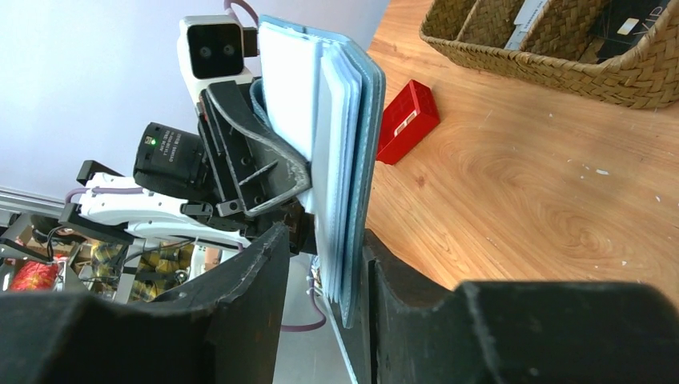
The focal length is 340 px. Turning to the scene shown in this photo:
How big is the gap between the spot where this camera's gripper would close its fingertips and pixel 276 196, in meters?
0.084

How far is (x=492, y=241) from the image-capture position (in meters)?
0.311

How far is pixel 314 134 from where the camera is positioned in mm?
166

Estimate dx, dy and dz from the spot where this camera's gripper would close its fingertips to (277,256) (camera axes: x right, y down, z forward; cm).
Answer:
(-1.5, 0.6, -2.4)

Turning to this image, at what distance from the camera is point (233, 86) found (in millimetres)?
245

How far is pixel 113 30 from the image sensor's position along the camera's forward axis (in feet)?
1.959

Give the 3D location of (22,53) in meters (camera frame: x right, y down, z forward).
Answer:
(-0.536, -0.234, 0.583)

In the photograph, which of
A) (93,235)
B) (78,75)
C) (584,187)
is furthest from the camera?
(78,75)

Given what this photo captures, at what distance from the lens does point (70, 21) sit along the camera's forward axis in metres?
0.578

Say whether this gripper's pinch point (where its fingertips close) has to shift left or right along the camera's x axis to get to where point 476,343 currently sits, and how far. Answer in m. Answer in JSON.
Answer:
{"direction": "right", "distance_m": 0.020}

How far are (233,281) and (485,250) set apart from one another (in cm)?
28.3

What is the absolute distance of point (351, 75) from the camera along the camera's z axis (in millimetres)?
103

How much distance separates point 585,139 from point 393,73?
34.8 cm

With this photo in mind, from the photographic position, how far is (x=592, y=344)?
0.099 feet

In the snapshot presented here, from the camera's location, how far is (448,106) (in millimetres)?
415

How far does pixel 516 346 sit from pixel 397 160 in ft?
1.494

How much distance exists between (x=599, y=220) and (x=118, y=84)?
29.44 inches

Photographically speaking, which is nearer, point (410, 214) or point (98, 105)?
point (410, 214)

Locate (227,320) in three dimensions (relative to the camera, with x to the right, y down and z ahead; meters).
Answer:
(-0.022, 0.027, 0.071)

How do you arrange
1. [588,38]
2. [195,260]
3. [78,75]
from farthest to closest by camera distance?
[195,260], [78,75], [588,38]

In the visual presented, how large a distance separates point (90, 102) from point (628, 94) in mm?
784

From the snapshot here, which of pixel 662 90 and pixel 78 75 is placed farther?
pixel 78 75

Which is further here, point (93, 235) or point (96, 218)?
point (93, 235)

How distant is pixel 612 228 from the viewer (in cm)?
23.1

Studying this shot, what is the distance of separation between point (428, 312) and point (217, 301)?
0.149 ft

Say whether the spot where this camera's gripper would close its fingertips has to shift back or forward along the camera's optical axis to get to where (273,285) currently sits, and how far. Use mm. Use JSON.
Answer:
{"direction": "back", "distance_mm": 31}

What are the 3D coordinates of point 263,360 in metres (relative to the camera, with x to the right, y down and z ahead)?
(-0.022, 0.051, 0.103)
